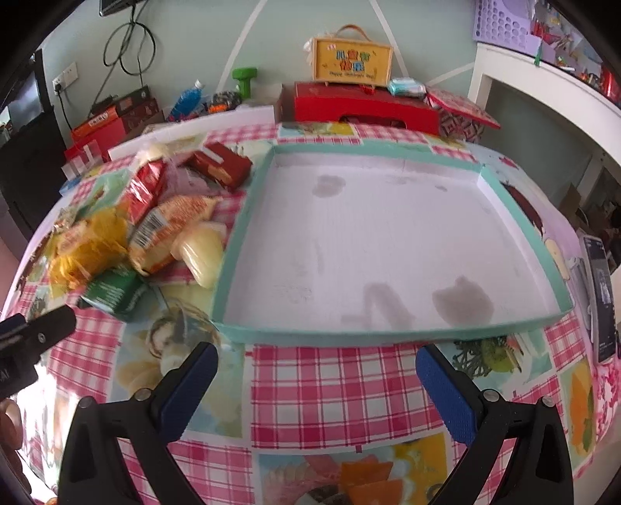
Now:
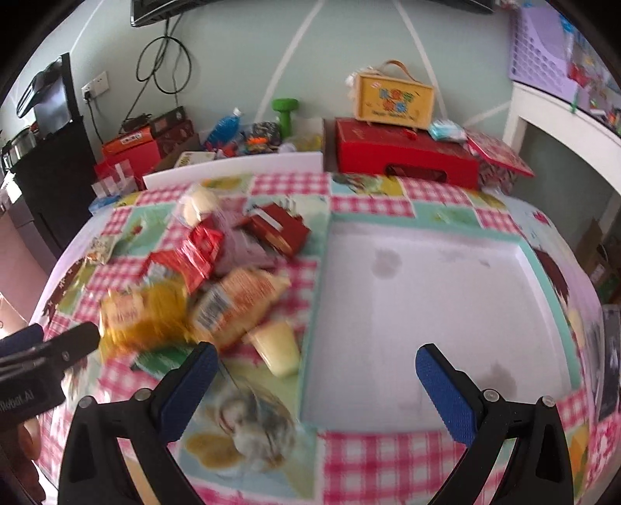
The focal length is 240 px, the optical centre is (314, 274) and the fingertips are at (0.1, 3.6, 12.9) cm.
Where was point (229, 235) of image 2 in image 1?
[173, 172]
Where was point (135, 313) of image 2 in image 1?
[79, 236]
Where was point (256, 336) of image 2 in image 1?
[184, 245]
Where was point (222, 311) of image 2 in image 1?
[157, 229]
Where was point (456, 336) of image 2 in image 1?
[409, 248]
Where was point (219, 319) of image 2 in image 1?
[153, 236]
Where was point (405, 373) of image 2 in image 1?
[349, 283]
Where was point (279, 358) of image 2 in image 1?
[205, 265]
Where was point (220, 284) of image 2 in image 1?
[157, 207]
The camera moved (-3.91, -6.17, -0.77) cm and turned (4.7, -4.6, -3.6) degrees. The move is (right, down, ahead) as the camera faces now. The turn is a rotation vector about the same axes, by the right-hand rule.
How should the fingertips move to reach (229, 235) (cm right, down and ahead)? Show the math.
Same point in image 1: (173, 172)
Lens distortion: too large to triangulate
Depth ~ 24.0 cm
Right of the camera ~ -9.0 cm
Down from the camera ~ -4.1 cm
Offset = (right, down, depth) - fingertips = (-9.0, -4.1, 24.0) - (0.1, 3.6, 12.9) = (-9.1, -7.7, 11.1) cm
Between the fingers? no
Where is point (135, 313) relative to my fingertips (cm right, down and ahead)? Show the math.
Same point in image 1: (79, 236)
Lens distortion: too large to triangulate
Depth ~ 14.3 cm
Right of the camera ~ -13.6 cm
Down from the camera ~ 3.0 cm
Offset = (right, down, depth) - fingertips = (-13.6, 3.0, 14.3) - (0.1, 3.6, 12.9) = (-13.7, -0.6, 1.4) cm
Between the fingers? no
